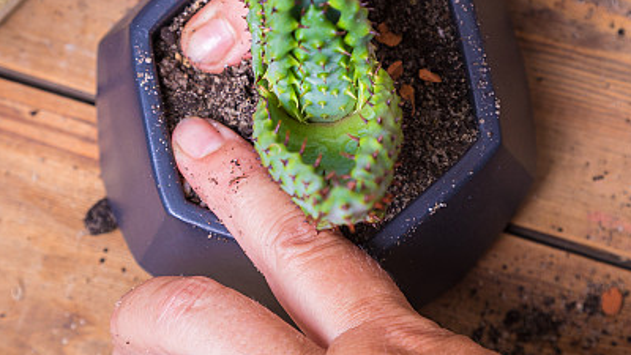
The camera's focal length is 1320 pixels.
Q1. For this image, determine the depth of the black plastic pot at (406, 234). Report lengths in cm. Round it. Answer in a sentence.
A1. By my estimate, the black plastic pot at (406, 234) is 35 cm from the camera.

Q2. Along the viewing direction, how far away is the green cactus at (313, 73)? Report lengths in cm. Round it. Answer in a sentence.
A2. From the lens, the green cactus at (313, 73) is about 30 cm away.

